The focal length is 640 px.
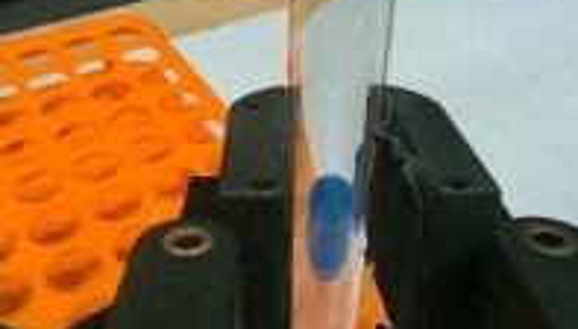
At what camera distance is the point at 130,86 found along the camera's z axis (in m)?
0.284

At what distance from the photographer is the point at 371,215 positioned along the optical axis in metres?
0.089

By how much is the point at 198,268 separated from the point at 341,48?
0.028 metres

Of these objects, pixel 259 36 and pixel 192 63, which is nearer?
pixel 192 63

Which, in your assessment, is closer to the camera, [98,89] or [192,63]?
[98,89]

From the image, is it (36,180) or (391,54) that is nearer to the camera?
(36,180)

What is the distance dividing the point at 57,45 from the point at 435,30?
248 millimetres

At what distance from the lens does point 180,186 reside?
24.0 cm

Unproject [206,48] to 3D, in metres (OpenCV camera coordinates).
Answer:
(-0.052, -0.074, 0.399)

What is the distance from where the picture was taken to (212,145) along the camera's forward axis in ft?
0.831

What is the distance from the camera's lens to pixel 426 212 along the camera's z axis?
0.076 metres

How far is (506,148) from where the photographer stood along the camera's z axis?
339 mm

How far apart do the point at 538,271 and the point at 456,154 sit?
1.9cm

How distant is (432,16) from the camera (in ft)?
1.463

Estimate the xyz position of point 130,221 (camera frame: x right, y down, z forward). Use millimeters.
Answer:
(-55, 20, 222)

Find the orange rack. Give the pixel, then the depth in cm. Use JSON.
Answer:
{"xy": [45, 165], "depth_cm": 24.1}

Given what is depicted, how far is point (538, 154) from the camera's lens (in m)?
0.336

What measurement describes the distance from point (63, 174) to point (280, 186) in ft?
0.589
